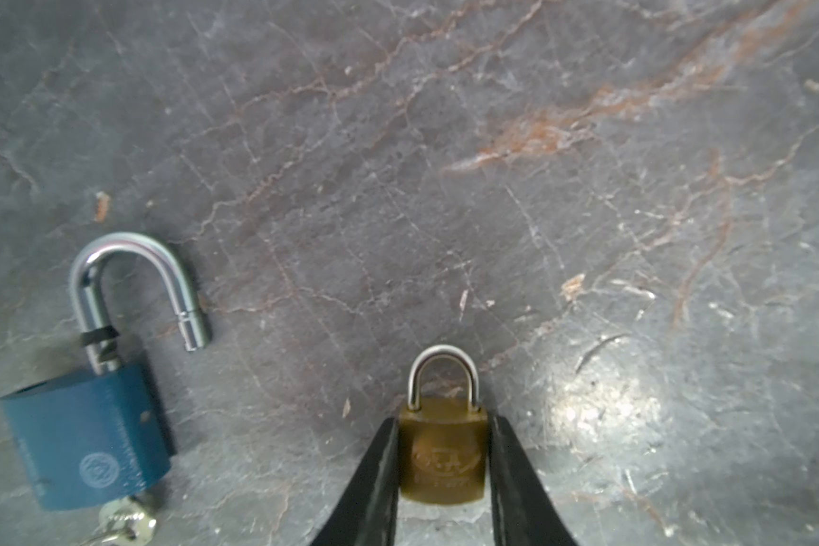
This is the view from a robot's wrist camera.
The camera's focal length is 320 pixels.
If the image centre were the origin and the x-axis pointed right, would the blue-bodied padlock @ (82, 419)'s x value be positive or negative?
negative

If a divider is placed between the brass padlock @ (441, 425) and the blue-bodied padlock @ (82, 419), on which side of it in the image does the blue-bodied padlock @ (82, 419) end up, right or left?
left

